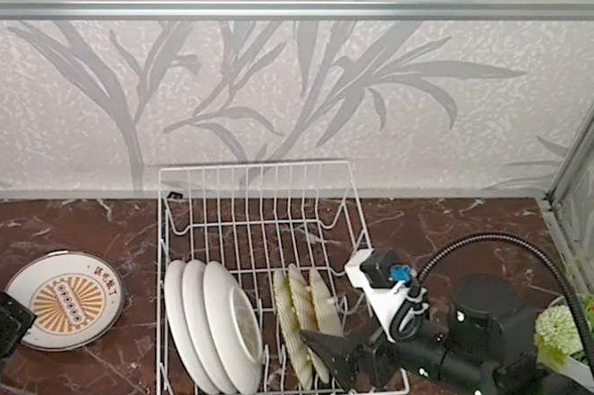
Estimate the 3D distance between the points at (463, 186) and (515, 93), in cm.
21.7
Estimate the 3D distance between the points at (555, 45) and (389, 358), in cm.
68.5
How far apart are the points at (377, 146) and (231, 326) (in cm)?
52.0
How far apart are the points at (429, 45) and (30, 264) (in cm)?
75.0
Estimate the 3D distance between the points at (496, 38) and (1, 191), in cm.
92.2
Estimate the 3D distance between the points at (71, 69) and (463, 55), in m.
0.639
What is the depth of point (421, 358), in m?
0.646
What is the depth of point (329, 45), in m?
1.045
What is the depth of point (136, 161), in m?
1.229
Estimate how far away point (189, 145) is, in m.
1.192
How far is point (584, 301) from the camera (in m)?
0.897
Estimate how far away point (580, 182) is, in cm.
121.7
